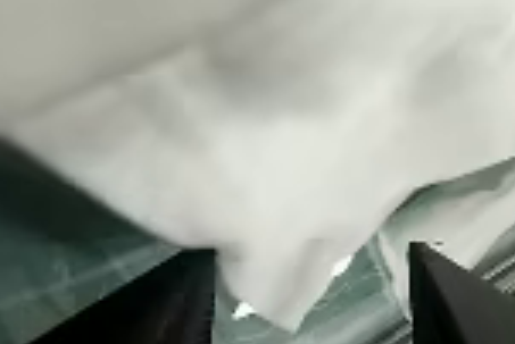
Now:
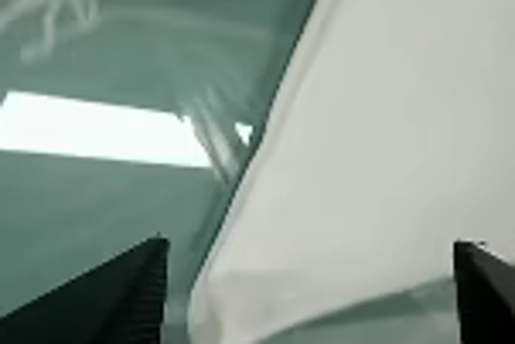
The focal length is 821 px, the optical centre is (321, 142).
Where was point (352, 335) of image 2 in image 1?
out of view
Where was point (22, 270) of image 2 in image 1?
out of view
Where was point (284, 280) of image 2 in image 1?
out of view
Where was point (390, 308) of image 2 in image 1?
out of view
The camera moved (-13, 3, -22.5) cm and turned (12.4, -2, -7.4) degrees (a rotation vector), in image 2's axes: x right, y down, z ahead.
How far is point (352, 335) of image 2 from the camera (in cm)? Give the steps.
Same point in image 1: out of view, so can't triangulate
Depth ≈ 39.0 cm
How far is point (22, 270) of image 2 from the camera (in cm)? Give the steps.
Same point in image 1: out of view, so can't triangulate
Depth ≈ 24.0 cm
